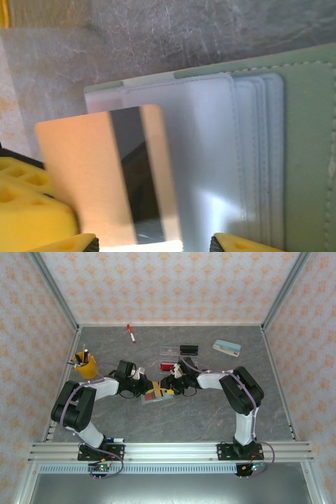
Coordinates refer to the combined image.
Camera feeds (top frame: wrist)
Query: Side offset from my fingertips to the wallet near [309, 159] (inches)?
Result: 1.6 in right.
